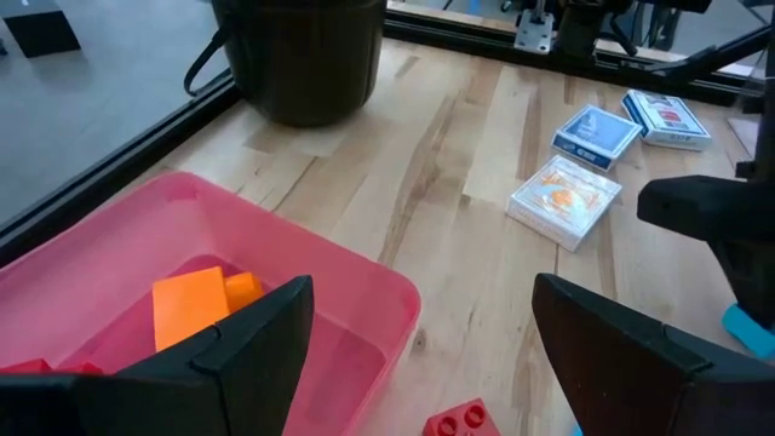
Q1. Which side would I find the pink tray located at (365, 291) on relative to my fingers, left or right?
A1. Pretty sure it's left.

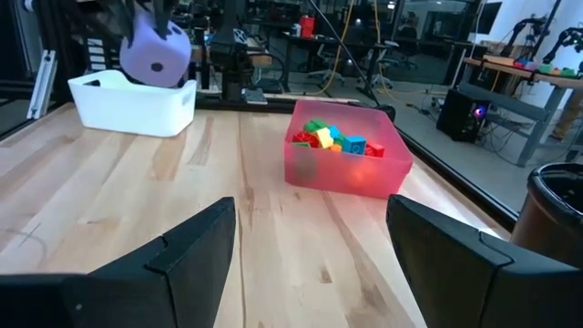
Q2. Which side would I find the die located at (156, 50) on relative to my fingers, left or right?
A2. Pretty sure it's left.

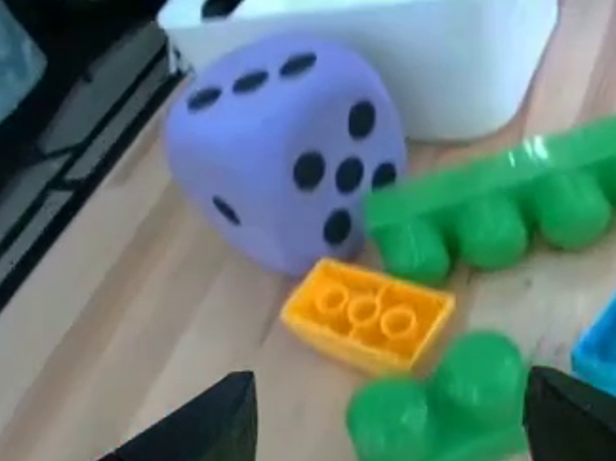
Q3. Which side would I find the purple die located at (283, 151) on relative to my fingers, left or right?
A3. Pretty sure it's left.

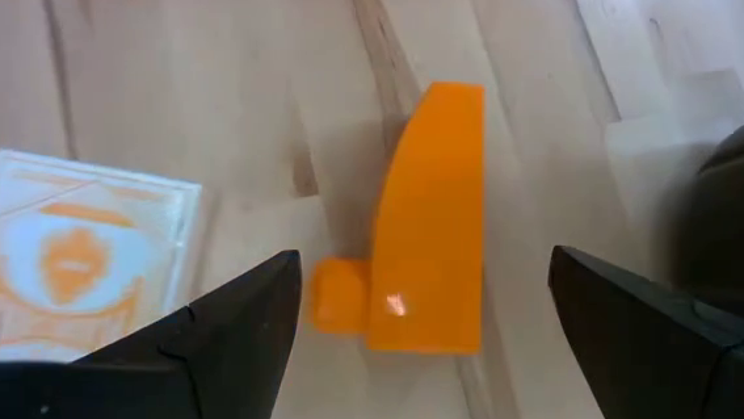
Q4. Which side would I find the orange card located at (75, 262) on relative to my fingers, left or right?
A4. Pretty sure it's left.

